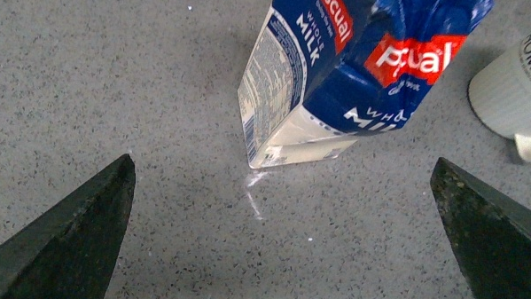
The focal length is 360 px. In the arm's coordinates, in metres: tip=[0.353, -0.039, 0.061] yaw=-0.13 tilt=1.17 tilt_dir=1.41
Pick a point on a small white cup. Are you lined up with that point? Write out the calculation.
Small white cup: at (500, 90)
Where the gripper would land if it went straight down: (232, 282)
Offset right in the picture ≈ 0.219 m
Offset up in the picture ≈ 0.147 m
Picture right, in the arm's axes = (cos(yaw), sin(yaw)) = (cos(-0.13), sin(-0.13)) = (0.992, -0.130)
Picture up, in the arm's axes = (-sin(yaw), cos(yaw)) = (0.130, 0.992)
Move = offset right * picture right + offset up * picture up = 0.219 * (0.992, -0.130) + 0.147 * (0.130, 0.992) = (0.236, 0.117) m
New position = tip + move = (0.353, -0.039) + (0.236, 0.117) = (0.589, 0.078) m
Length of the move = sqrt(0.236^2 + 0.117^2) = 0.263 m
Lined up (within 0.02 m)? 0.263 >= 0.02, so no
